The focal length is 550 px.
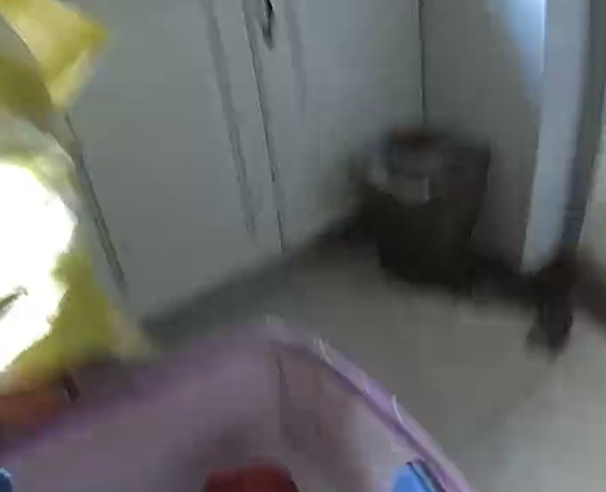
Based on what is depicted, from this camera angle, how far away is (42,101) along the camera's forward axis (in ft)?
1.141

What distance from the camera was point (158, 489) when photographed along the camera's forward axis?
1.074ft

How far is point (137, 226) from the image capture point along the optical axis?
0.923 metres

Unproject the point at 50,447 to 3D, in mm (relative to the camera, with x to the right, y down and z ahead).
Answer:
(-142, 113, 270)

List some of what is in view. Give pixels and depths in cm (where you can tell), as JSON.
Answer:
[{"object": "white bin", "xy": [420, 453]}, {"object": "dark waste bin", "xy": [429, 212], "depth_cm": 105.6}]

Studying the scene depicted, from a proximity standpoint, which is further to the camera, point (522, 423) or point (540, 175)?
point (540, 175)

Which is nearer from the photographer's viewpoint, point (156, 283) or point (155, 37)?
point (155, 37)

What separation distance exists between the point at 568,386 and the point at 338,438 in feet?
2.608

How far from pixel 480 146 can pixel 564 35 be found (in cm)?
32.5

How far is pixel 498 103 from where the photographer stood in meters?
1.062

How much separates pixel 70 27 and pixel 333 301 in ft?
2.679

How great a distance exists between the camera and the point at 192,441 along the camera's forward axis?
32.4 centimetres

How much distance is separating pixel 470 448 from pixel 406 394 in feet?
0.504

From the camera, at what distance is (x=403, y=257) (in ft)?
3.770

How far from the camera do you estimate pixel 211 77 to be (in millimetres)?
885

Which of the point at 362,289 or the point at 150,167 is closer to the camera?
the point at 150,167

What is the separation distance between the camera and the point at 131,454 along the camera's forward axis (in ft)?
0.992

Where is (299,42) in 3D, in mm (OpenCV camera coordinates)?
(4, -376, 959)
